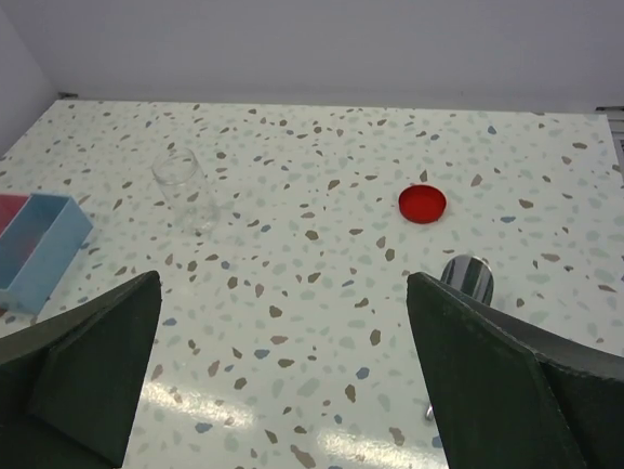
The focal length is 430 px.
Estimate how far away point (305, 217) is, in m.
0.632
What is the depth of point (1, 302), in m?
0.596
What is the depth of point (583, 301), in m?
0.482
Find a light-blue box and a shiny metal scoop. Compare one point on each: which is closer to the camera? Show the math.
Light-blue box: pixel (55, 239), depth ≈ 62.0 cm
Shiny metal scoop: pixel (466, 274), depth ≈ 45.8 cm
Comparison: 45.8 < 62.0
Answer: shiny metal scoop
